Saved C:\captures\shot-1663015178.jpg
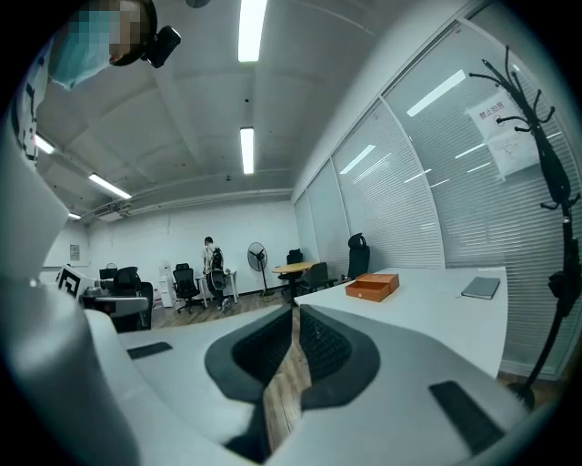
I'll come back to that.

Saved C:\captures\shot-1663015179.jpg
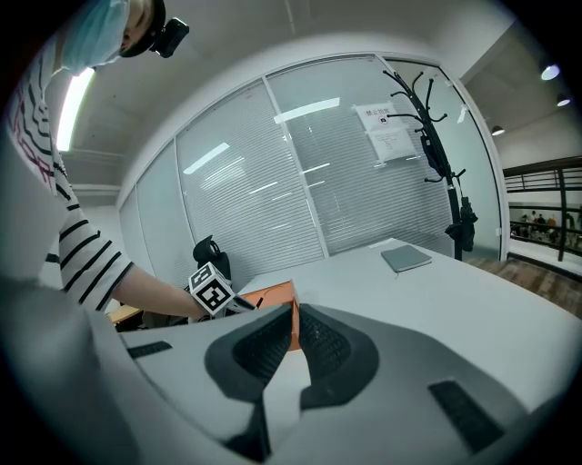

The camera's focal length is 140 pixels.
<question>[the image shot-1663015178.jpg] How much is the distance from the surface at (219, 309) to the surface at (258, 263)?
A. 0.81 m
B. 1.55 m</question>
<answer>B.</answer>
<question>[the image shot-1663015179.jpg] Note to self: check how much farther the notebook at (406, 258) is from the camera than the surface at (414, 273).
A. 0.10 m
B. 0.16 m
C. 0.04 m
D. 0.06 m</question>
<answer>A.</answer>
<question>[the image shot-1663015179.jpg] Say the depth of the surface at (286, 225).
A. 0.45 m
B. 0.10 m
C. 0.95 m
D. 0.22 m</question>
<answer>C.</answer>
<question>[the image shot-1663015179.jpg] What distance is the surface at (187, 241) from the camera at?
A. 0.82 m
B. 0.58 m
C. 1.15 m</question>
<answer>C.</answer>
